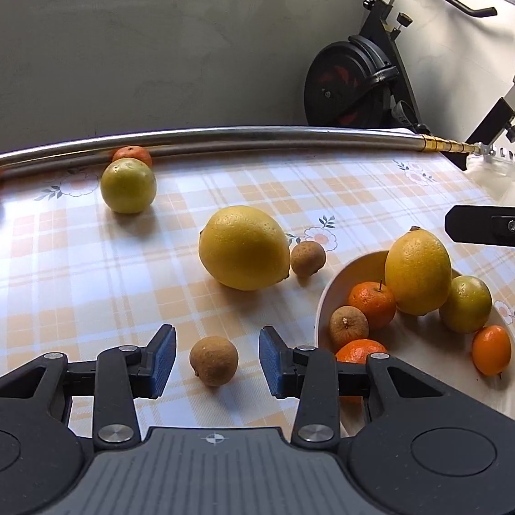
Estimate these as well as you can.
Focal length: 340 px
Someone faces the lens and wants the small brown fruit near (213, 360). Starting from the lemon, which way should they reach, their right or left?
Right.

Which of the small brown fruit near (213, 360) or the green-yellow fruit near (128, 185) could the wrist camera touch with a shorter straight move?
The small brown fruit.

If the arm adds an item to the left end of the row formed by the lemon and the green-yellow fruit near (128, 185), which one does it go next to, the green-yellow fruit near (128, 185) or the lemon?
The green-yellow fruit.

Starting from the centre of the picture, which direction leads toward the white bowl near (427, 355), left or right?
Right.

